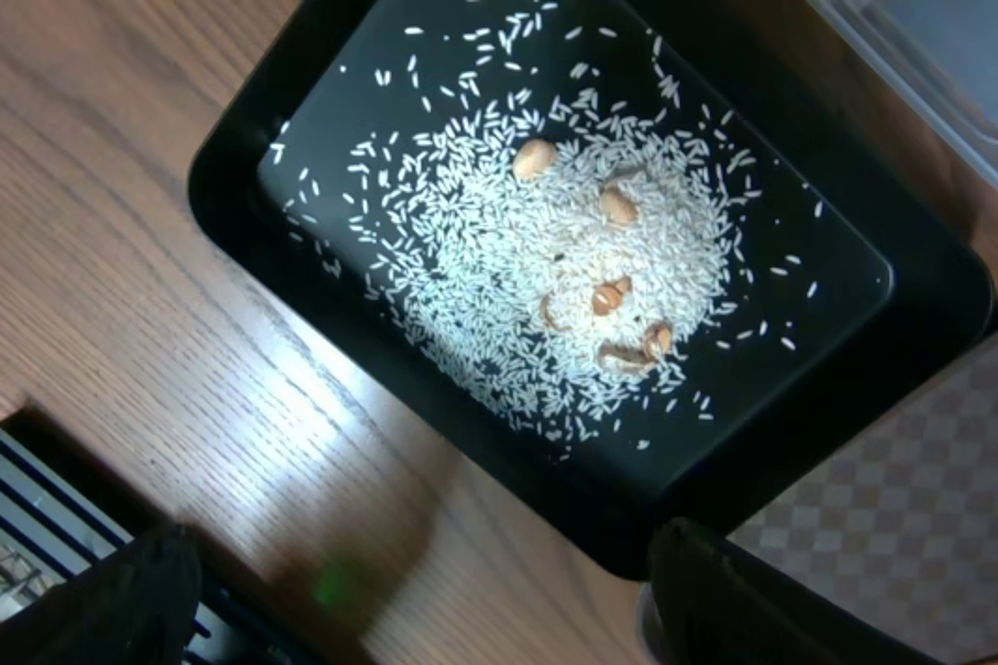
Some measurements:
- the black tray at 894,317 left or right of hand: right
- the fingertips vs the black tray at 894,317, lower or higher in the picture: lower
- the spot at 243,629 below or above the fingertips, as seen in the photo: below
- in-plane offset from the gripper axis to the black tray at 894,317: right by 20.2 centimeters, down by 3.2 centimeters
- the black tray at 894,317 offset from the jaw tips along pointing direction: 16.3 centimeters
